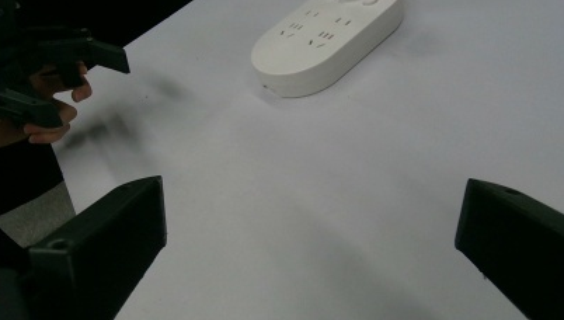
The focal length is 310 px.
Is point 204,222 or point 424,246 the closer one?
point 424,246

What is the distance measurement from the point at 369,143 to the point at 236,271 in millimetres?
138

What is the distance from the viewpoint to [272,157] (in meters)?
0.26

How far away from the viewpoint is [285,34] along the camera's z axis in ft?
1.04

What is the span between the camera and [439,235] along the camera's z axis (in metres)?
0.18

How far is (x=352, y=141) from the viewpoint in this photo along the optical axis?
9.73 inches

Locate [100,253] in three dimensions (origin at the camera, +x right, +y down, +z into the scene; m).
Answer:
(-0.039, 0.020, 0.064)

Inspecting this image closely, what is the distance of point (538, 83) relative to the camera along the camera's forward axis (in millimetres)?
224

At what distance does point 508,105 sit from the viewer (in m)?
0.22

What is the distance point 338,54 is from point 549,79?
15.7 cm

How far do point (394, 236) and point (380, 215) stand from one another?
1.7cm

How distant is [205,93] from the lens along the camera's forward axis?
0.35 metres

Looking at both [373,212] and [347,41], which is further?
[347,41]

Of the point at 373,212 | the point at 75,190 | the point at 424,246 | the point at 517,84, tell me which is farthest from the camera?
the point at 75,190

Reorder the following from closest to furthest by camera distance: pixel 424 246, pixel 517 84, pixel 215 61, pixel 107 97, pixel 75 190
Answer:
pixel 424 246
pixel 517 84
pixel 75 190
pixel 215 61
pixel 107 97

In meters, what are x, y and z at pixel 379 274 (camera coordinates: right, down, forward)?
(0.058, 0.068, 0.182)

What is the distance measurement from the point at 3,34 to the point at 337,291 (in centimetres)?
35.4

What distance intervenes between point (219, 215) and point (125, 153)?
0.524ft

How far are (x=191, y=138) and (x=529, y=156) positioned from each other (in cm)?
27.9

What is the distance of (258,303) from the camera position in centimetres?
19.4

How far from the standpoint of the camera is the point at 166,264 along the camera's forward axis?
0.765ft

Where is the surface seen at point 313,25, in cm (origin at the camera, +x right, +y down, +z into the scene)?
(3.2, -13.6, 31.0)
